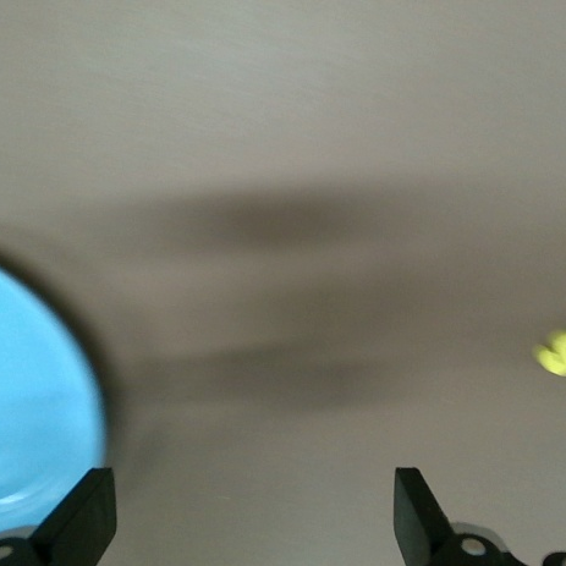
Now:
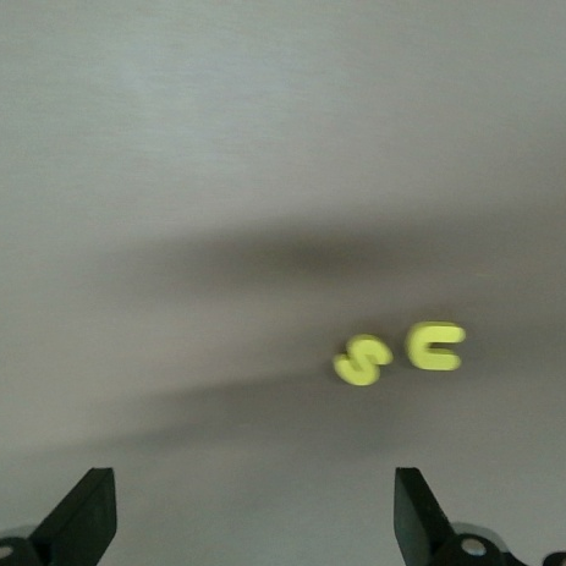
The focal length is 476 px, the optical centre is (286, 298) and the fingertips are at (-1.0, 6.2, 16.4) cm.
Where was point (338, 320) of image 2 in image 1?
[539, 315]
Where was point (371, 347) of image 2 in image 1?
out of view
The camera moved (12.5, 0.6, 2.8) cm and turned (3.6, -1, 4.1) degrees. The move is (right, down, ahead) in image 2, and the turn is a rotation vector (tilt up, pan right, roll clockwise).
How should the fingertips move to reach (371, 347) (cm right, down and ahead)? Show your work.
Same point in image 1: out of view, so can't triangulate
Depth ≈ 22.9 cm
Right of the camera = (x − centre x) × depth ÷ focal length = (371 − 286) × 22.9 ÷ 476 = 4.1 cm
Down from the camera = (y − centre y) × depth ÷ focal length = (347 − 298) × 22.9 ÷ 476 = 2.4 cm
Offset = (right, down, depth) − fingertips = (4.1, 2.4, 22.9) − (-1.0, 6.2, 16.4) = (5.1, -3.8, 6.5) cm
Would the fingertips close on that exact spot? no
